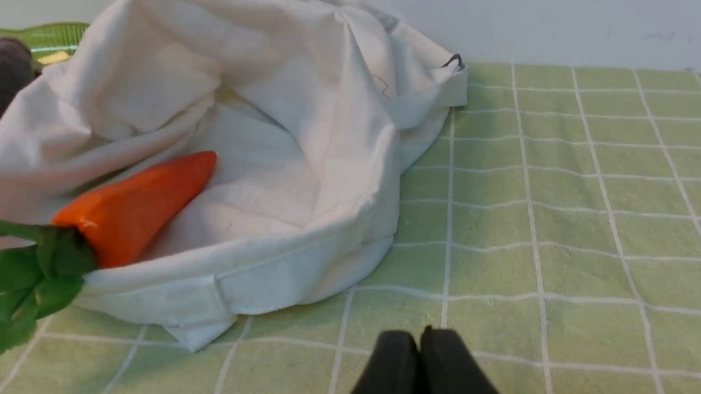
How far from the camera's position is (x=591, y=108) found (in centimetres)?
50.3

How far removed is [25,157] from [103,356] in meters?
0.099

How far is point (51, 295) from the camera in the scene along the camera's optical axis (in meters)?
0.287

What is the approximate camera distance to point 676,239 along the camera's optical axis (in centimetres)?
37.8

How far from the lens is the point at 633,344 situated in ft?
1.036

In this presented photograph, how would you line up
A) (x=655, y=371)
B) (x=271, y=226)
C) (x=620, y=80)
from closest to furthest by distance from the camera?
(x=655, y=371), (x=271, y=226), (x=620, y=80)

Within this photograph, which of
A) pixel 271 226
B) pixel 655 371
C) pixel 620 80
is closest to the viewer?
pixel 655 371

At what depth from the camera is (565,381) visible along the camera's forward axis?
298 millimetres

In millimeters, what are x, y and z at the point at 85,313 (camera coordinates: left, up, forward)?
(128, -56, 338)

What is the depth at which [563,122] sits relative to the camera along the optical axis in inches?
19.17

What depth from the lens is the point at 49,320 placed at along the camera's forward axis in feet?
1.094

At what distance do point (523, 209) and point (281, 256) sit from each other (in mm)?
163

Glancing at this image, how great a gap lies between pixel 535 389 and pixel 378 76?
0.725 ft

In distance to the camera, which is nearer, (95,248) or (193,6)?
(95,248)

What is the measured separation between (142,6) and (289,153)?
0.406 feet

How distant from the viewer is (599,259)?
365mm

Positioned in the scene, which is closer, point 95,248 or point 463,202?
point 95,248

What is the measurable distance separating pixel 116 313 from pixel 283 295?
2.96 inches

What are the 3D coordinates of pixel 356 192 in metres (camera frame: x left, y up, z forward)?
(-0.003, 0.002, 0.349)

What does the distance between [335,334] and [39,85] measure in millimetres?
191

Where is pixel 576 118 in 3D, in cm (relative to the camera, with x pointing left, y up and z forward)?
(-16.5, 5.7, 49.1)

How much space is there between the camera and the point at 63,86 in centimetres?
34.6
